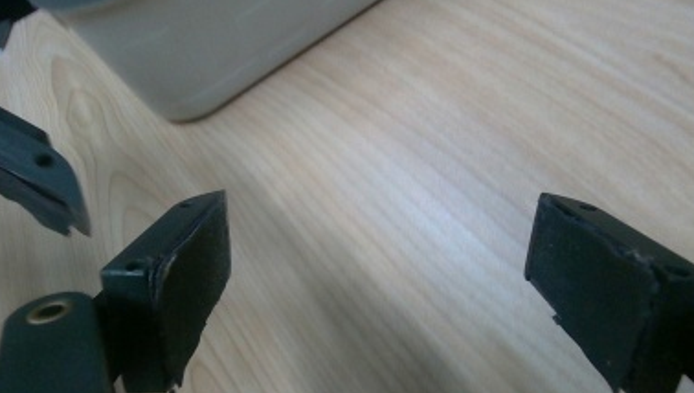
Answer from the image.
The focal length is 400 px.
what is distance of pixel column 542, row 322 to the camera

In this image, the depth of pixel column 542, row 322 is roughly 12.7 centimeters.

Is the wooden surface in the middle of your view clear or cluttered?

Clear

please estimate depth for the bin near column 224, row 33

From where the picture was taken, the bin near column 224, row 33 is about 18.7 centimeters away.

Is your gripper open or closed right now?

Your gripper is open.

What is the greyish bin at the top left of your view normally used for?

Holding or storing things

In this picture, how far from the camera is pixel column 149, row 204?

From the look of it, pixel column 149, row 204 is 18.9 centimeters from the camera.

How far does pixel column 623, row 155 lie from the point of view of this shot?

The distance between the lens and pixel column 623, row 155 is 15.2 centimeters.

